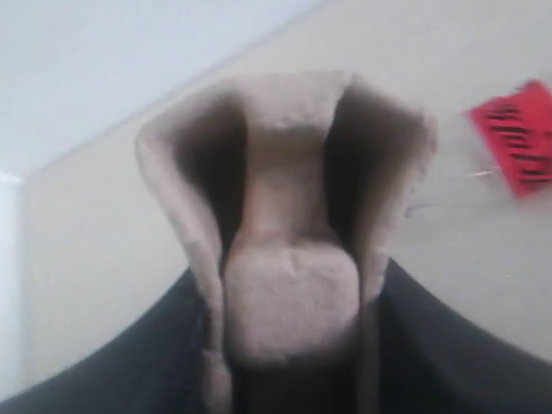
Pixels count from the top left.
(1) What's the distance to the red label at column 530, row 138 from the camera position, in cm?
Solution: 29.4 cm
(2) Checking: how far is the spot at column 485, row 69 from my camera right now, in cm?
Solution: 36.3 cm
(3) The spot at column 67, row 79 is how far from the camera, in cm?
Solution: 46.8 cm
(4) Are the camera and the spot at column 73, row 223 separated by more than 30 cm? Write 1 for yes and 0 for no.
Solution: 1
